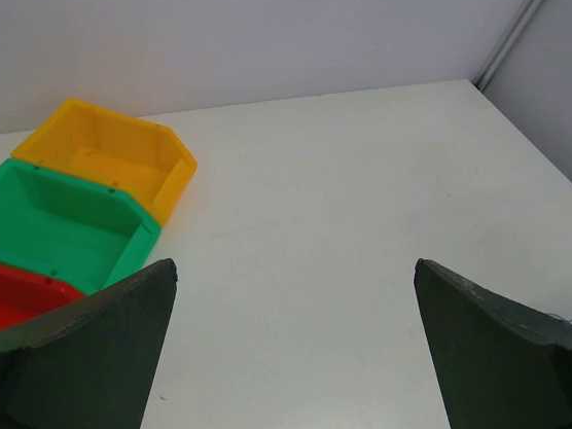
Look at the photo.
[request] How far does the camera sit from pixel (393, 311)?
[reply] around 52.0 cm
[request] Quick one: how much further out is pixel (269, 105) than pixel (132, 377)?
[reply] around 62.6 cm
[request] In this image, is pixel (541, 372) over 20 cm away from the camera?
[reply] no
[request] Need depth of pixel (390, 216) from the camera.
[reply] around 62.4 cm
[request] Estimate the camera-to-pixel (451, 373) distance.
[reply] around 11.4 cm
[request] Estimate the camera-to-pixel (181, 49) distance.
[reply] around 59.9 cm
